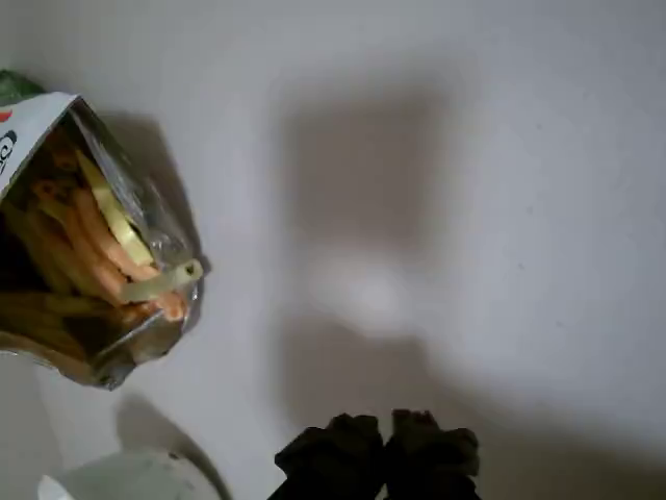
straight-line distance pixel (497,48) to the packet @ (31,125) ... 0.124 m.
the packet @ (31,125) depth from viewpoint ... 0.128 m.
pixel (311,52) depth value ... 0.145 m.
camera-nearest of pixel (518,174) and pixel (417,393) ... Pixel (518,174).
pixel (180,100) distance from lens ... 0.180 m.
pixel (497,48) distance from lens ... 0.117 m.
greater camera distance (pixel (487,20), pixel (292,418)) ... Pixel (292,418).
